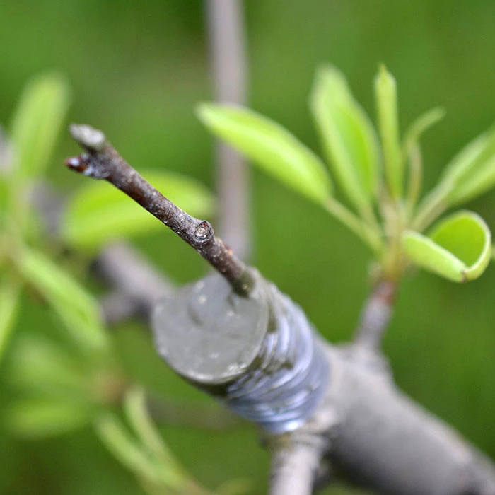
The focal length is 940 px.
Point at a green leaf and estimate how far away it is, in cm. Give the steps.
Pixel: (124, 213)
Endpoints: (61, 225), (208, 191)
Apparent span = sqrt((208 - 61)**2 + (225 - 191)**2) = 151 px
Actual span ~ 5.0 cm
Depth = focal length * actual span / apparent span = 940 * 5.0 / 151 = 31.1 cm
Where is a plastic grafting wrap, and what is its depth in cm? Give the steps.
Pixel: (245, 350)
Endpoints: (165, 300), (320, 398)
Apparent span = sqrt((320 - 165)**2 + (398 - 300)**2) = 183 px
Actual span ~ 4.0 cm
Depth = focal length * actual span / apparent span = 940 * 4.0 / 183 = 20.5 cm
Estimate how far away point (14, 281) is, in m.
0.28
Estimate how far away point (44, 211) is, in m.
0.36
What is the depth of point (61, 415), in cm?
36.4
